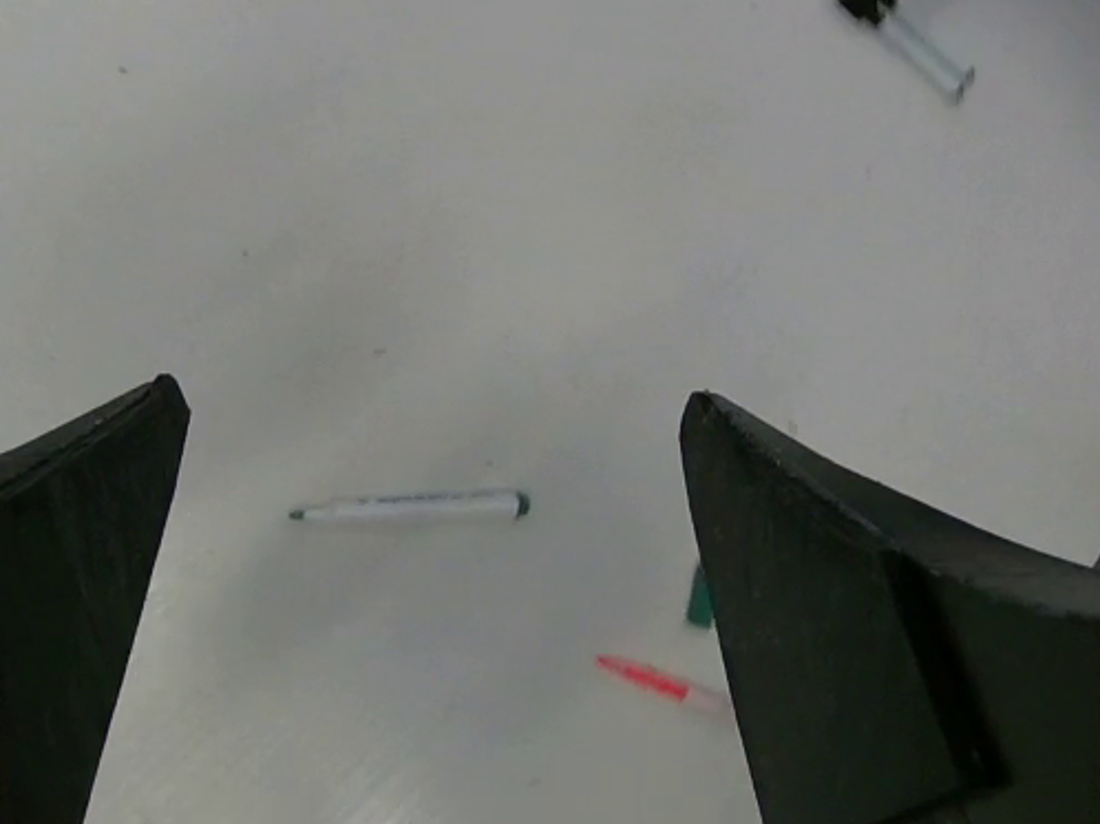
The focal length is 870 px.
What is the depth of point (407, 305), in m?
0.437
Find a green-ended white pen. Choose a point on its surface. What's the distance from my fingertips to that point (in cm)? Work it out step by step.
Where the fingertips would meet: at (433, 409), depth ≈ 14.9 cm
Green-ended white pen: at (493, 500), depth ≈ 41.0 cm
Forward = object depth - fingertip depth = 41.0 - 14.9 = 26.1 cm
Right of the fingertips ≈ 1.8 cm
Down from the fingertips ≈ 7.4 cm
Total distance = √(forward² + right² + down²) = √(26.1² + 1.8² + 7.4²) = 27.2 cm
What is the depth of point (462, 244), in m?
0.454
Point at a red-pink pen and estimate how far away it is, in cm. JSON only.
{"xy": [683, 692], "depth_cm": 40.6}
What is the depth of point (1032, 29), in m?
0.610
